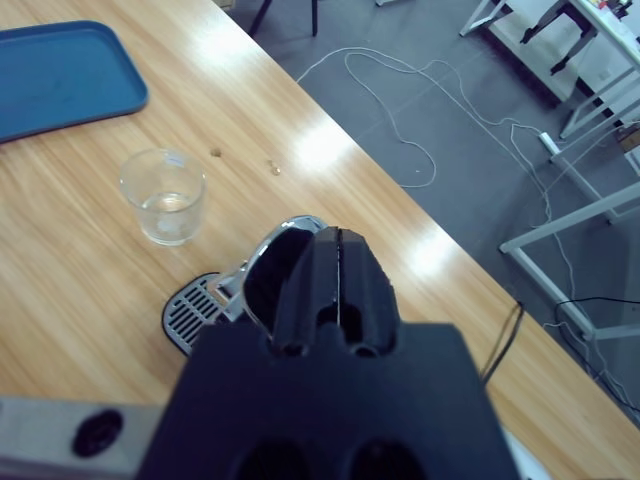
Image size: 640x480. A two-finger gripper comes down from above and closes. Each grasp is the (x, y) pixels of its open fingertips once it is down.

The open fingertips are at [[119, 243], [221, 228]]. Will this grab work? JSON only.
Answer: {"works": false, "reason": "slips"}

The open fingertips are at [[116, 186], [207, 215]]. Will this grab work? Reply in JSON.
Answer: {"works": true}

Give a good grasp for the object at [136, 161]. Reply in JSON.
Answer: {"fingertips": [[114, 194], [213, 189]]}

